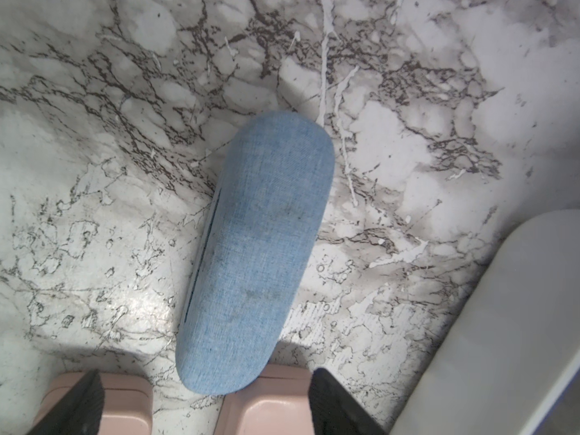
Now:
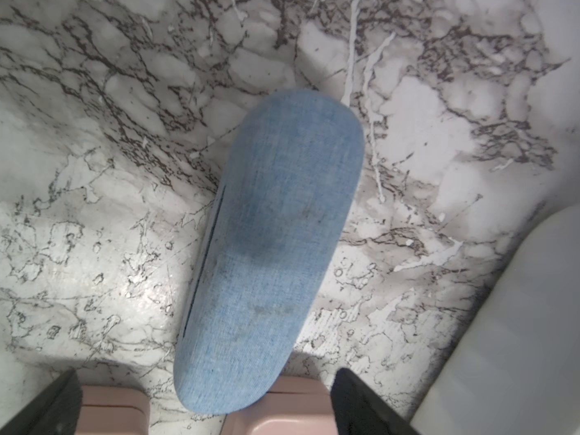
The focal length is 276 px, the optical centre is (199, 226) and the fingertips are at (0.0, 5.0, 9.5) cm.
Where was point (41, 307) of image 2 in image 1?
[58, 297]
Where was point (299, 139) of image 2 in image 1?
[280, 149]
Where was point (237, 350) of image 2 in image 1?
[232, 331]
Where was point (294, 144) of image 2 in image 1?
[276, 153]
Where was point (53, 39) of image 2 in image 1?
[80, 69]
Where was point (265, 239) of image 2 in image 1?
[254, 231]
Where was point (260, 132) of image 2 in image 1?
[248, 144]
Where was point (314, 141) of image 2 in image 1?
[292, 151]
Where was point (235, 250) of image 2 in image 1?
[229, 241]
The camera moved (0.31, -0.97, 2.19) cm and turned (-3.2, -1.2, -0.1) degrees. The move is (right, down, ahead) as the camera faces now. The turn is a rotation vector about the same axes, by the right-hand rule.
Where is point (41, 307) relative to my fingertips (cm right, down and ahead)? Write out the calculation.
In image 1: (58, 297)
Lens distortion: small
Corrected for the turn = (58, 297) rotated by (3.2, 1.2, 0.1) degrees = (67, 280)
Shift in y = 280 − 307 = -27 px
Pixels from centre = 280 − 226 = 54 px
Depth = (focal length × move down − pixels from centre × move ahead) / shift = (276 × (-0.97) − 54 × 2.19) / (-27) = (-267.72 − 118.26) / (-27) = -385.98 / (-27) = 14.3 cm
Right of the camera ≈ -8.2 cm
Down from the camera ≈ 3.9 cm
From the fingertips = (right, down, depth) − fingertips = (-8.2, 3.9, 14.3) − (0.0, 5.0, 9.5) = (-8.2, -1.1, 4.8) cm
Between the fingers? no
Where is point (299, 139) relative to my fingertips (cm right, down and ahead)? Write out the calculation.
In image 1: (280, 149)
Lens distortion: small
Corrected for the turn = (280, 149) rotated by (3.2, 1.2, 0.1) degrees = (288, 132)
Shift in x = 288 − 299 = -11 px
Pixels from centre = 288 − 199 = 89 px
Depth = (focal length × move right − pixels from centre × move ahead) / shift = (276 × 0.31 − 89 × 2.19) / (-11) = (85.56 − 194.91) / (-11) = -109.35 / (-11) = 9.9 cm
Right of the camera ≈ 3.6 cm
Down from the camera ≈ -2.9 cm
From the fingertips = (right, down, depth) − fingertips = (3.6, -2.9, 9.9) − (0.0, 5.0, 9.5) = (3.6, -7.9, 0.4) cm
Between the fingers? no
